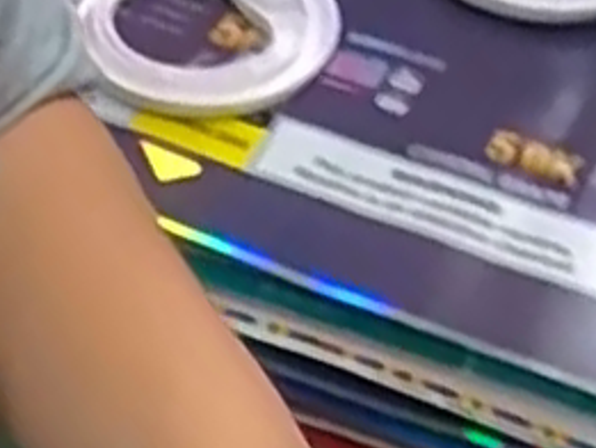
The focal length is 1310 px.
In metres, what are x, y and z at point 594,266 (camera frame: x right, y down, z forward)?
(0.131, 0.019, 0.599)

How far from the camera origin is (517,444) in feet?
1.948

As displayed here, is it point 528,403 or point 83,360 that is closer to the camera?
point 83,360

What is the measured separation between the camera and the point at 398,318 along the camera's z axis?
0.580 m

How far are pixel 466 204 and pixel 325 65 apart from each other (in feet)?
0.354

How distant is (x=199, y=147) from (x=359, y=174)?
0.076 metres

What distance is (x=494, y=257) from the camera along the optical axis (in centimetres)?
60.4

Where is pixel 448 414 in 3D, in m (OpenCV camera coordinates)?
(0.068, 0.086, 0.597)

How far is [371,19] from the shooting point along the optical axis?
2.309 feet

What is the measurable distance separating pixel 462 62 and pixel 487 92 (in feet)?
0.073

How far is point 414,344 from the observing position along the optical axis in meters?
0.586

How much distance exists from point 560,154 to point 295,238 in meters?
0.139

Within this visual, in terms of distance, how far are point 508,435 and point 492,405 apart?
0.017 m

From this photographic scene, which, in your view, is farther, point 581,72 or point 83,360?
point 581,72

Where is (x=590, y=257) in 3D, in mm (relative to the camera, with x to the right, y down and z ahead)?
(129, 15, 602)

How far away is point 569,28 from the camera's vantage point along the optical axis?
696 millimetres

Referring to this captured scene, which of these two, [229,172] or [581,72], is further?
[581,72]

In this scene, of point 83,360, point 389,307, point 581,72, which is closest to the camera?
point 83,360

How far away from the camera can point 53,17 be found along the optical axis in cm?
44.5

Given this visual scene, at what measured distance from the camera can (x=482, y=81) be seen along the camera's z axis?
0.672 m

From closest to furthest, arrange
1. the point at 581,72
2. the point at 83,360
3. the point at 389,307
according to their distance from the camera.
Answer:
the point at 83,360, the point at 389,307, the point at 581,72

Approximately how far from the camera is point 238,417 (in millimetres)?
319

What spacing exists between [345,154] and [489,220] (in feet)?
0.242
